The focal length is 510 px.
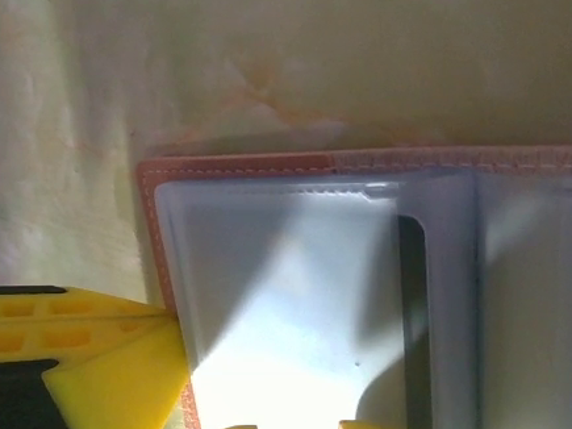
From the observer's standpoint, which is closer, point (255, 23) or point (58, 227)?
point (255, 23)

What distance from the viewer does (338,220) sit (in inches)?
3.52

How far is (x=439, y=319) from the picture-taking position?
0.082m

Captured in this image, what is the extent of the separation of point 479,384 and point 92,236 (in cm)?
11.7

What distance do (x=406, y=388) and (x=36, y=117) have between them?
132mm

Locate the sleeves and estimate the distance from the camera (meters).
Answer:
[299, 312], 0.100 meters

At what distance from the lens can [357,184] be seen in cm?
8.6

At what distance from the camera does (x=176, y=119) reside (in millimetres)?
119

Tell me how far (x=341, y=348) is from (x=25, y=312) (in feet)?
0.267

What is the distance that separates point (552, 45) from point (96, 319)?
10.8 cm

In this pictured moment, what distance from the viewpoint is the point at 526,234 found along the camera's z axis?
7.2cm

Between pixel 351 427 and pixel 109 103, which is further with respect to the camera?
pixel 109 103

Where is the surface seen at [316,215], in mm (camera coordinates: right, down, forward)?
(5, 0, 92)

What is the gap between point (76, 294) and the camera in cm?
13.6

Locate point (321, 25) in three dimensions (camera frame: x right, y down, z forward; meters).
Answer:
(0.006, -0.032, 0.090)

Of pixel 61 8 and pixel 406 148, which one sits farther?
pixel 61 8

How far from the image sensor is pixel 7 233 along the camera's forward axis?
19.1 centimetres

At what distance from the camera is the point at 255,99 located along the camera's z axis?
10.3 centimetres
